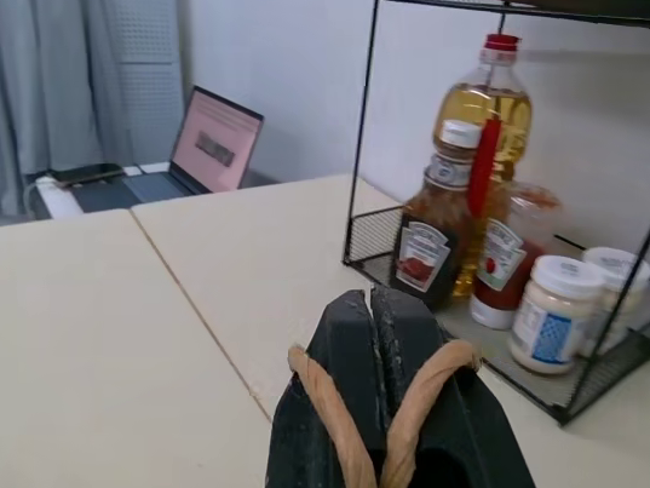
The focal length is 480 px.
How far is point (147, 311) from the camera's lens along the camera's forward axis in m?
0.498

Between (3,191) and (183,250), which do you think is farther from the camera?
(3,191)

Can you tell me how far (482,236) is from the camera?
50.9 cm

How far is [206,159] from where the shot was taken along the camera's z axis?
119.1cm

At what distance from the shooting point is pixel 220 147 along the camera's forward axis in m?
1.143

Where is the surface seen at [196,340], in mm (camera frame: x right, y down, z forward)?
(-126, 95, 463)

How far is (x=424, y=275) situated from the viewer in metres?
0.516

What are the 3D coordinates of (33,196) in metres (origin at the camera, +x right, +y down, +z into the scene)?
(-0.733, -0.119, 1.185)

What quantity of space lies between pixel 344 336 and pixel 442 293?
1.525ft

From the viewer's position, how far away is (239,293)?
1.777 ft

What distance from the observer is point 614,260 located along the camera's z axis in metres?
0.455

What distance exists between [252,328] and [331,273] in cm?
14.6

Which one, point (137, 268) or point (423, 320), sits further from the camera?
point (137, 268)

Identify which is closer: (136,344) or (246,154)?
(136,344)

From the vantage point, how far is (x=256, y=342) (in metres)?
0.469

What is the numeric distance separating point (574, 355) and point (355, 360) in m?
0.446

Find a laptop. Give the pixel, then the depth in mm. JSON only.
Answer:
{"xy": [216, 145], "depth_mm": 1161}

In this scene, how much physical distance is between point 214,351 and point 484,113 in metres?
0.357
